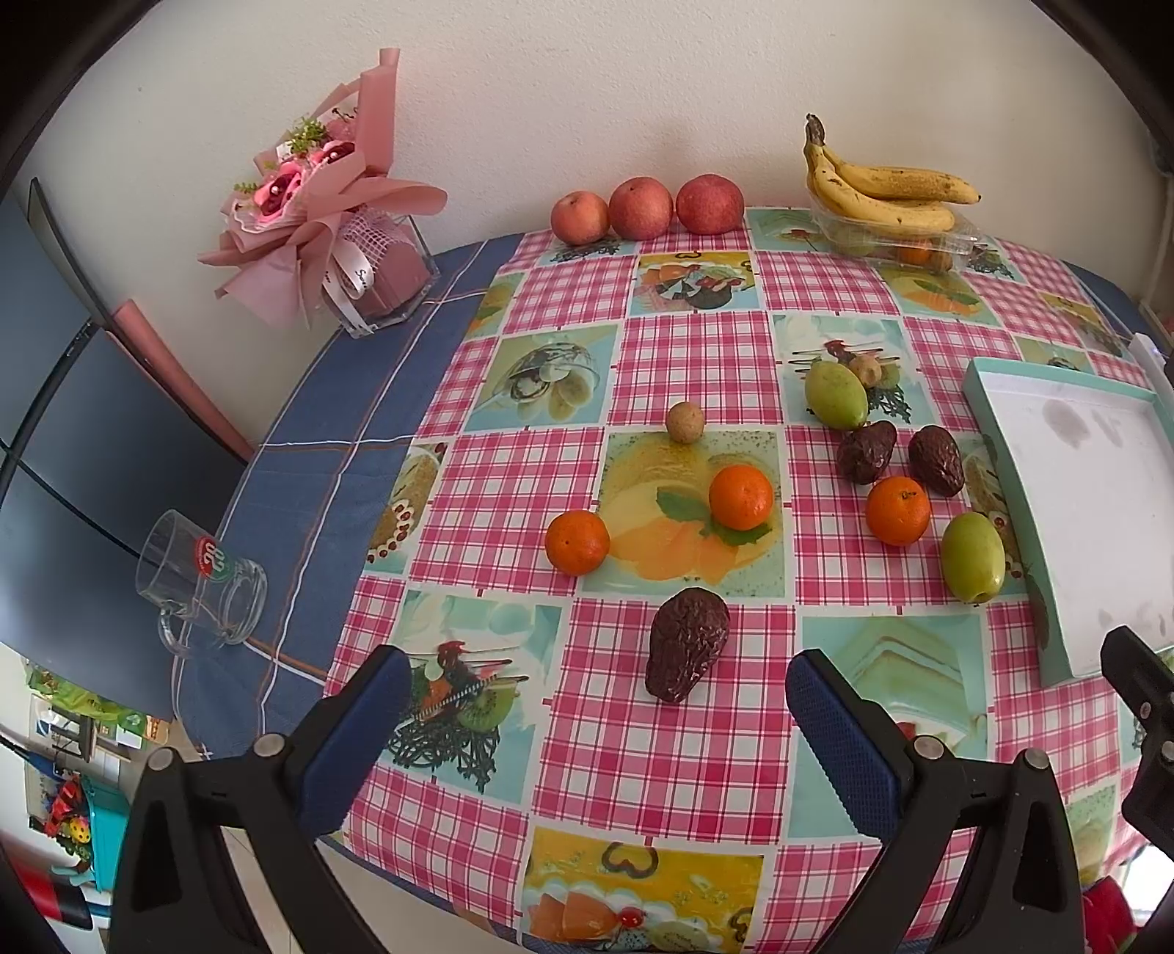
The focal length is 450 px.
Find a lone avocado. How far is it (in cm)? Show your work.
Pixel: (686, 644)
Edge pixels: (647, 690), (716, 594)
Span in pixels = √((716 − 647)² + (690 − 594)²) = 118 px
True span ≈ 5.6 cm
Depth = focal length × true span ÷ span in pixels = 450 × 5.6 ÷ 118 = 21.4 cm
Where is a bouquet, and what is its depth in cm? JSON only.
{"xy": [322, 197], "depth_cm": 28.3}
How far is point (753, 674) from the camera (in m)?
0.207
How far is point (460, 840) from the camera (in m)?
0.190
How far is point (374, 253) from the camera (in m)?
0.374
